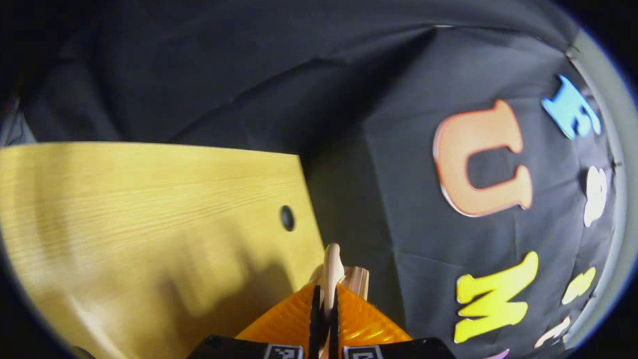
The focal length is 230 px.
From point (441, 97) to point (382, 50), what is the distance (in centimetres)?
18.3

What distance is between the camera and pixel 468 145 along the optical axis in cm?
40.6

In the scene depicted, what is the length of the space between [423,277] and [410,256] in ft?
0.278

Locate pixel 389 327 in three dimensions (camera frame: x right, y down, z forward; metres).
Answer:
(0.031, 0.075, 0.073)

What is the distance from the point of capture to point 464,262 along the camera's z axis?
424 millimetres

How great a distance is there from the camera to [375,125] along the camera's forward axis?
1.525 feet

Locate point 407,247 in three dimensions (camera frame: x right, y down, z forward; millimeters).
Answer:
(211, 182, 466)

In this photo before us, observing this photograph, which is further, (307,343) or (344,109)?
(344,109)

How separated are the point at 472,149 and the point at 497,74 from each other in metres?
0.265

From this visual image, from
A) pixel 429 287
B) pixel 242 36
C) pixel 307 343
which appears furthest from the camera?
pixel 429 287

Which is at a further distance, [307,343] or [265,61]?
[265,61]

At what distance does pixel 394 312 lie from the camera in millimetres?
483

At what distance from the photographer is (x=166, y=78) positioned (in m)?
0.342

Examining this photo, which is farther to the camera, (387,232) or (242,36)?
(387,232)

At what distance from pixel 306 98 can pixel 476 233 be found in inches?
21.81

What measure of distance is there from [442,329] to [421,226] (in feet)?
1.400

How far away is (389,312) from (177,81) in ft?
2.798

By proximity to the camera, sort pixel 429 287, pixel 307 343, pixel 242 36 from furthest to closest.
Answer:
pixel 429 287, pixel 242 36, pixel 307 343

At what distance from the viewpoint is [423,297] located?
45.8 centimetres

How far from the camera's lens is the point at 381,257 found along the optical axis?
0.487m

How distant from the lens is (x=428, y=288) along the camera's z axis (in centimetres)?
45.4

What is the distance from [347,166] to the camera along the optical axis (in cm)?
49.4

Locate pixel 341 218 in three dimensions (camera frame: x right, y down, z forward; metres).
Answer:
(0.052, 0.105, 0.510)
